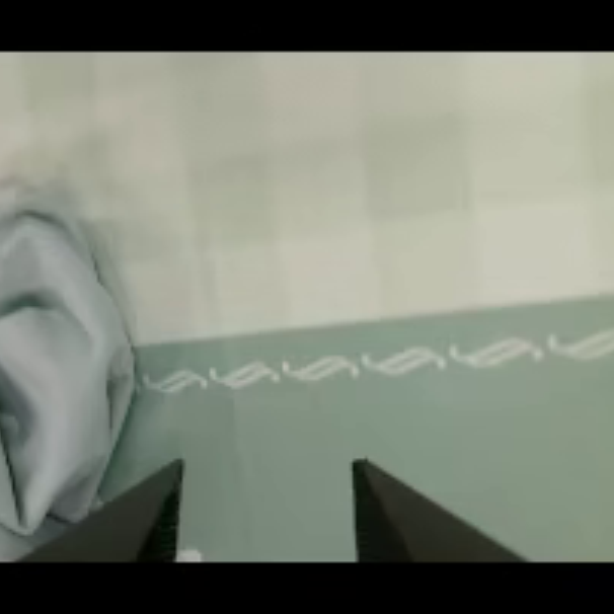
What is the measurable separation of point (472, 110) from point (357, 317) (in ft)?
0.299

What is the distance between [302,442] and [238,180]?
11.8 cm

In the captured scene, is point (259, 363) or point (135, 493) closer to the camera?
point (135, 493)

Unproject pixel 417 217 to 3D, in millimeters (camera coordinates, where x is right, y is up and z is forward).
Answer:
(44, 35, 282)

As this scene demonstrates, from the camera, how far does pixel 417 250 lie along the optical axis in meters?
0.283

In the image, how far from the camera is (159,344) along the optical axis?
0.325m

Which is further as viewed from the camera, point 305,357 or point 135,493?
point 305,357

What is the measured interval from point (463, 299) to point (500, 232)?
0.029 meters

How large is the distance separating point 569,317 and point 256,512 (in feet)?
0.519

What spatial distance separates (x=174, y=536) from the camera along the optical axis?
17.5cm

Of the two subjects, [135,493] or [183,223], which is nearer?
[135,493]

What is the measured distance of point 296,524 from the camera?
30.9 cm

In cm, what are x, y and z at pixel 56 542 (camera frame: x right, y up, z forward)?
(-4.9, -4.7, 13.3)

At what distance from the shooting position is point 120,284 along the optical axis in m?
0.329

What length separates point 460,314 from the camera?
0.916 ft

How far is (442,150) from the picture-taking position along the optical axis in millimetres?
278

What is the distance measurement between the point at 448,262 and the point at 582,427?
0.079m

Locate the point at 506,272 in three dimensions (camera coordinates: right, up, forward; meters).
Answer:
(0.076, 0.013, 0.273)

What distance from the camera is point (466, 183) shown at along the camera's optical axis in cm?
27.6

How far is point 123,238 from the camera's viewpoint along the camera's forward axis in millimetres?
326

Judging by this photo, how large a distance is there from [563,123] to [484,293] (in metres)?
0.067
